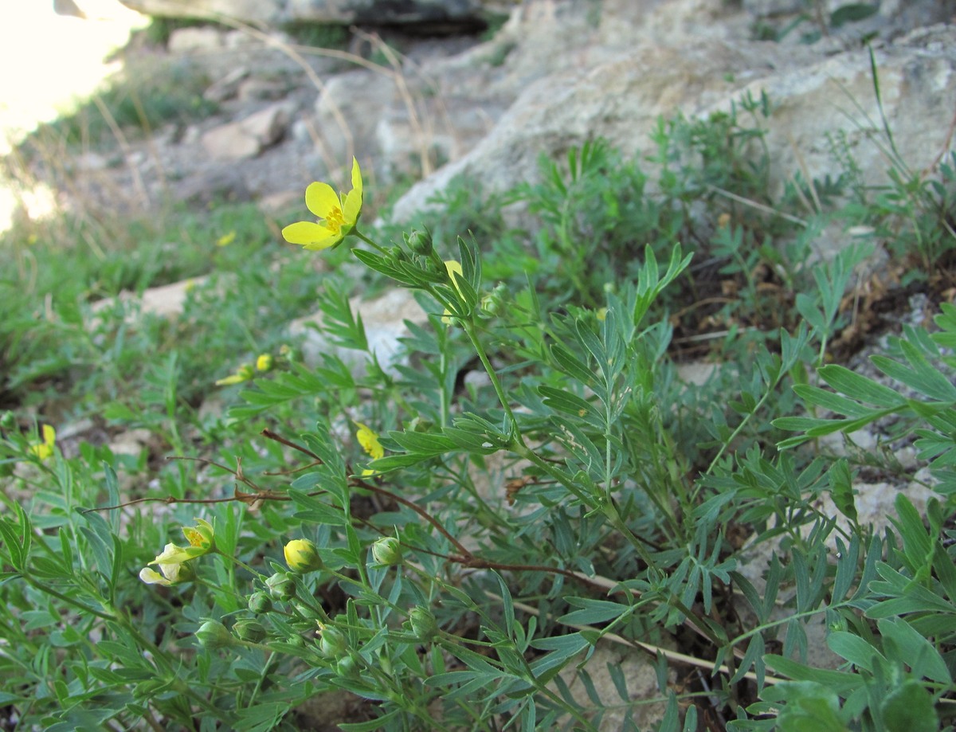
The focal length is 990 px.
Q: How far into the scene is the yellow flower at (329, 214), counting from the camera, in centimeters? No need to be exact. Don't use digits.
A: Twenty-five centimetres
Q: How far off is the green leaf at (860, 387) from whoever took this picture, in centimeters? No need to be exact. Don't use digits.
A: Twenty-one centimetres
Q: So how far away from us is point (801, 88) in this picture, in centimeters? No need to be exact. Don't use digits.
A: Forty-five centimetres
